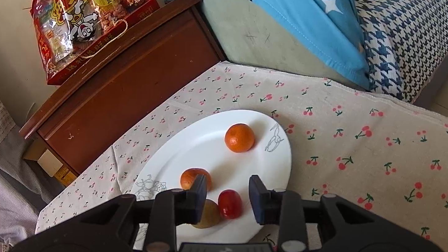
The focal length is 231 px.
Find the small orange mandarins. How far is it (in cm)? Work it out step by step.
Position in the image: (239, 138)
Edges: (226, 145), (253, 131)
Size in the image = √((253 − 226)² + (145 − 131)²) = 30 px
Real size ≈ 3.3 cm
Distance = focal length × real size ÷ size in the image = 231 × 3.3 ÷ 30 = 25.4 cm
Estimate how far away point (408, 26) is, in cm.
27.1
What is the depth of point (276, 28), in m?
0.273
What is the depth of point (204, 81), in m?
0.450
